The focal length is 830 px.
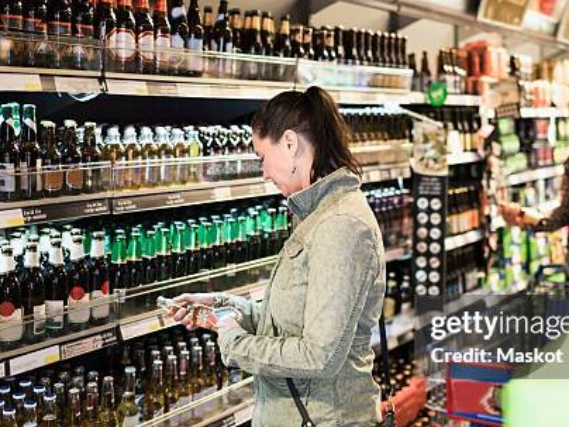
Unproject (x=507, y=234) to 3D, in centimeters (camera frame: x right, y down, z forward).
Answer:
(163, 15, 601)

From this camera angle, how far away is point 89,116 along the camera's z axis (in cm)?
336

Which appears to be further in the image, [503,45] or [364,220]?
[503,45]

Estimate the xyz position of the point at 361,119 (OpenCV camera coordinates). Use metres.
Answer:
(0.42, -0.52, 4.57)

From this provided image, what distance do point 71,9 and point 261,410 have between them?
65.9 inches

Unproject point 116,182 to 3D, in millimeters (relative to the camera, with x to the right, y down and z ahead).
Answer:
(-580, -106, 2924)

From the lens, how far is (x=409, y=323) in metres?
4.72

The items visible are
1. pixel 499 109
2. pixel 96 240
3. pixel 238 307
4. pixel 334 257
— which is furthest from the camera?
pixel 499 109

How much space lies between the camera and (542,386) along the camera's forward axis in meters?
2.90

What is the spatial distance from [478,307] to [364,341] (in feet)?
4.91

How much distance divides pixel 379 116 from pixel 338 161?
2655 mm

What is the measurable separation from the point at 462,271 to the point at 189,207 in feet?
7.90

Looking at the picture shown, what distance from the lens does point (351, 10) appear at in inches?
194

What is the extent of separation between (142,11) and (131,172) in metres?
0.62

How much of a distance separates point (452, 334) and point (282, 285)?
4.72 feet

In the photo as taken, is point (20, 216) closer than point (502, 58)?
Yes

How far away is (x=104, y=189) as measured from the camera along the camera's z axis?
9.21 ft

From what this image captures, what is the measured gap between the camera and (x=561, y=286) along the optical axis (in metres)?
3.70

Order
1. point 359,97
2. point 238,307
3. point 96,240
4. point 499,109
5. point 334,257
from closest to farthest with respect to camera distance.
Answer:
point 334,257, point 238,307, point 96,240, point 359,97, point 499,109

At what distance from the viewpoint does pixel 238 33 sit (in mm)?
3671

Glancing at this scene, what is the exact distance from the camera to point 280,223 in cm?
389

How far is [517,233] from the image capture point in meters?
6.15

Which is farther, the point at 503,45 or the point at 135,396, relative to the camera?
the point at 503,45
